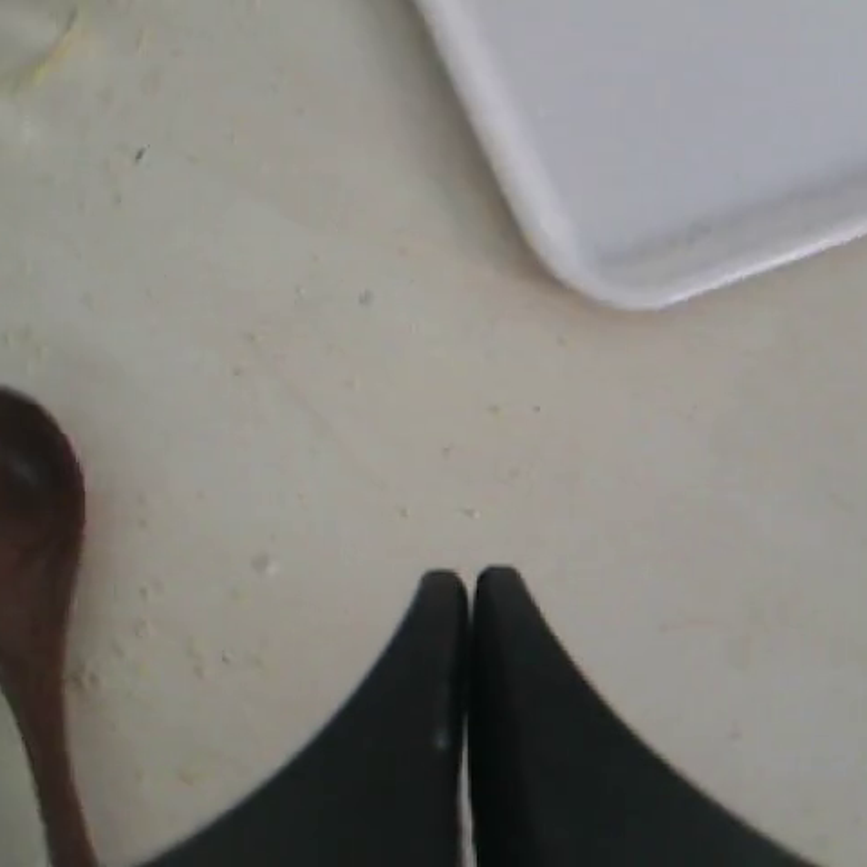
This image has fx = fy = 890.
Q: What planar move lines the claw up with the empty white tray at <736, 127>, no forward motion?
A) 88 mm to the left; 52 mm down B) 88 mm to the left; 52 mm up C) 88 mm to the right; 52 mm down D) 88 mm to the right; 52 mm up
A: D) 88 mm to the right; 52 mm up
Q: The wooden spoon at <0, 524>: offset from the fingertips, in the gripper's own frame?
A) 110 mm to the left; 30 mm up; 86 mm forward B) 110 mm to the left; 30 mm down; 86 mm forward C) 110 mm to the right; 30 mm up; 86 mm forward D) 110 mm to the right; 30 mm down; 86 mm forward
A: B) 110 mm to the left; 30 mm down; 86 mm forward
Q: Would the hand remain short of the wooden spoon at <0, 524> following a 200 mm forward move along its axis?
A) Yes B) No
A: B) No
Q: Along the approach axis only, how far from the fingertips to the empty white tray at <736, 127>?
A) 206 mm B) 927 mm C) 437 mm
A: A) 206 mm
